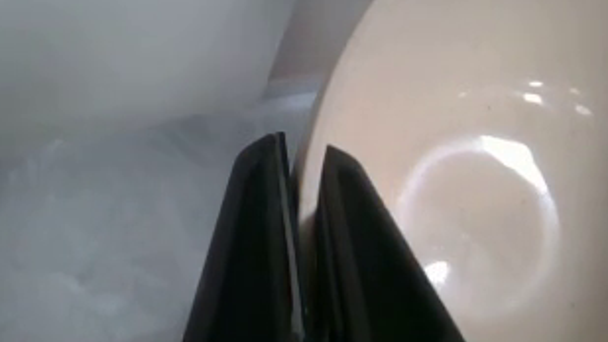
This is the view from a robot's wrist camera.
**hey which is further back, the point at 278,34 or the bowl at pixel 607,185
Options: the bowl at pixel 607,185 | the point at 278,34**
the point at 278,34

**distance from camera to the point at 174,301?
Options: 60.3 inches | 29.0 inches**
29.0 inches

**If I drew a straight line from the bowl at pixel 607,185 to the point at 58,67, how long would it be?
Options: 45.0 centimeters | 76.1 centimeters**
45.0 centimeters

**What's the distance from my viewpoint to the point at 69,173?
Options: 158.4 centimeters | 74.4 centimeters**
74.4 centimeters

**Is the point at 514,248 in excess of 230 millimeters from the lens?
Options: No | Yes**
No

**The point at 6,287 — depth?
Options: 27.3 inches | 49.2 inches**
27.3 inches

